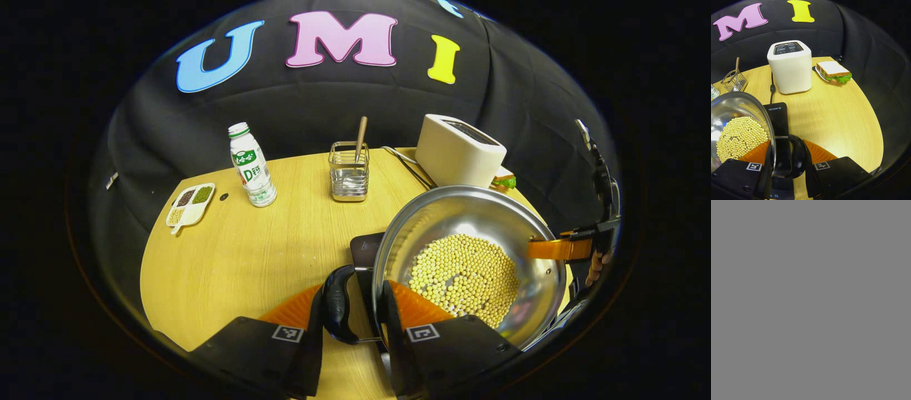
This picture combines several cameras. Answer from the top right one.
the spot at column 784, row 145/the white toaster at column 790, row 66 farther from lens = the white toaster at column 790, row 66
the steel pot at column 719, row 111 depth from viewpoint = 140 mm
true distance the spot at column 735, row 141 to the round wooden table at column 844, row 117 = 317 mm
nearer of the black induction cooktop at column 778, row 118 and the plate at column 820, row 75 = the black induction cooktop
spatial distance the steel pot at column 719, row 111 to the white toaster at column 790, row 66 = 242 mm
the spot at column 840, row 98 z distance from camera = 317 mm
camera range to the spot at column 759, row 157 = 68 mm
